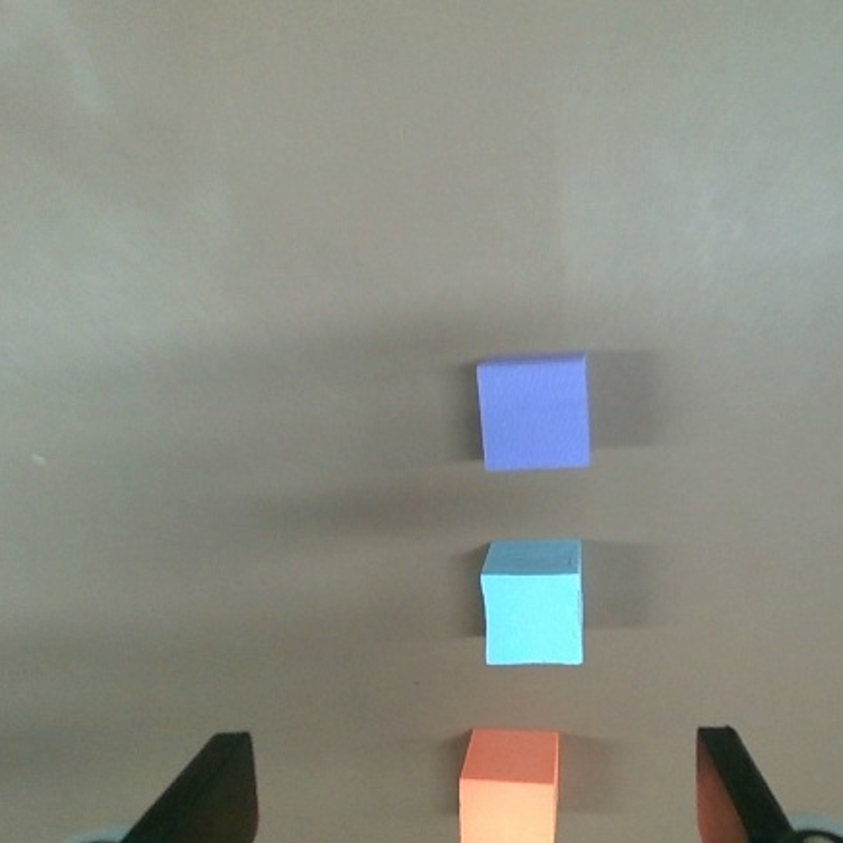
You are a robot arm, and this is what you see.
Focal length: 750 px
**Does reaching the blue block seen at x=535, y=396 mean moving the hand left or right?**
I'd say right.

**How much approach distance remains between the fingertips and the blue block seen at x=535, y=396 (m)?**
Close to 0.256 metres.

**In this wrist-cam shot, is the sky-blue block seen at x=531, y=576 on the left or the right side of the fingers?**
Going by the photo, right.

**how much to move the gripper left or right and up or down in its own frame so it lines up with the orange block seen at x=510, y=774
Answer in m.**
You'd move 0.004 metres to the right and 0.177 metres down.

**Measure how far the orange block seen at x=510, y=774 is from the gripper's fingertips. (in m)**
The gap is 0.354 metres.

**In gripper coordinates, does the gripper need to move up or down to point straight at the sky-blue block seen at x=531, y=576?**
It's down.

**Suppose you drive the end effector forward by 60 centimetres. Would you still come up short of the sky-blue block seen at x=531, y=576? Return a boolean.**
false

